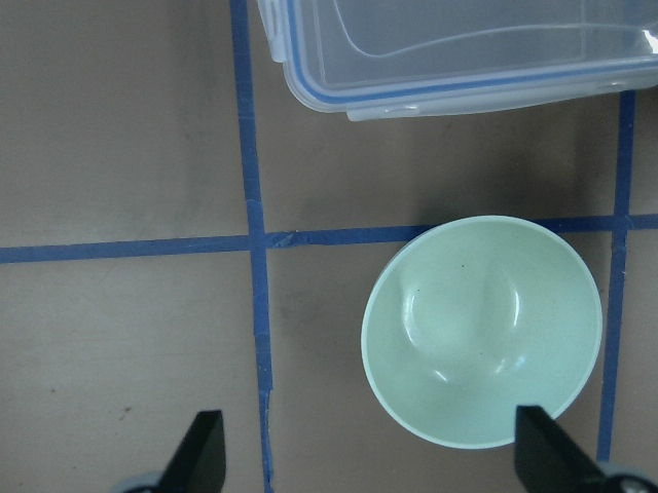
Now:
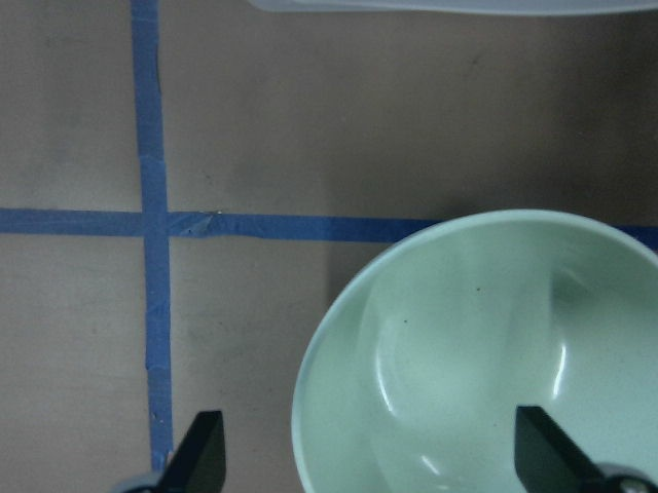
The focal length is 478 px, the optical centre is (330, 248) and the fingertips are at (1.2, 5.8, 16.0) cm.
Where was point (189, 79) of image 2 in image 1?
[275, 151]
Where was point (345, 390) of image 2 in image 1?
[387, 334]
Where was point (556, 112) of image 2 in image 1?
[501, 152]
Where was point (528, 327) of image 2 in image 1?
[496, 287]
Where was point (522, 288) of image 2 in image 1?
[490, 263]
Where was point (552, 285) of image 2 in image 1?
[508, 259]
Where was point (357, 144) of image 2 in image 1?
[380, 182]
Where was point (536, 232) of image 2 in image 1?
[494, 228]
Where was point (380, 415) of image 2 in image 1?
[409, 351]
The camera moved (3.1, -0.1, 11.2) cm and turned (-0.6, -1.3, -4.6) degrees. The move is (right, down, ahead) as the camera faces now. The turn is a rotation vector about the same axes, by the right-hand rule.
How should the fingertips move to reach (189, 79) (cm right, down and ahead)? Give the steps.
Match in image 1: (275, 151)
Lens distortion: small
Without the rotation = (275, 151) rotated by (0.6, 1.3, 4.6) degrees = (294, 142)
Shift in x = 294 - 189 = 105 px
Pixels from centre = 294 - 330 = -36 px
Depth = (focal length * move right - pixels from centre * move ahead) / shift = (478 * 3.1 - (-36) * 11.2) / 105 = (1481.8 - (-403.2)) / 105 = 1885 / 105 = 18.0 cm
Right of the camera = (x - centre x) * depth / focal length = (189 - 330) * 18.0 / 478 = -5.3 cm
Down from the camera = (y - centre y) * depth / focal length = (79 - 248) * 18.0 / 478 = -6.4 cm
From the fingertips = (right, down, depth) - fingertips = (-5.3, -6.4, 18.0) - (1.2, 5.8, 16.0) = (-6.5, -12.2, 2.0) cm
Is that point where the fingertips would close? no
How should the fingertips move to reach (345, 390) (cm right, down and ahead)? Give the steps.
Match in image 1: (387, 334)
Lens distortion: small
Without the rotation = (387, 334) rotated by (0.6, 1.3, 4.6) degrees = (391, 334)
Shift in y = 334 - 390 = -56 px
Pixels from centre = 334 - 248 = 86 px
Depth = (focal length * move down - pixels from centre * move ahead) / shift = (478 * (-0.1) - 86 * 11.2) / (-56) = (-47.8 - 963.2) / (-56) = -1011 / (-56) = 18.1 cm
Right of the camera = (x - centre x) * depth / focal length = (345 - 330) * 18.1 / 478 = 0.6 cm
Down from the camera = (y - centre y) * depth / focal length = (390 - 248) * 18.1 / 478 = 5.4 cm
From the fingertips = (right, down, depth) - fingertips = (0.6, 5.4, 18.1) - (1.2, 5.8, 16.0) = (-0.6, -0.4, 2.1) cm
Is that point where the fingertips would close? no
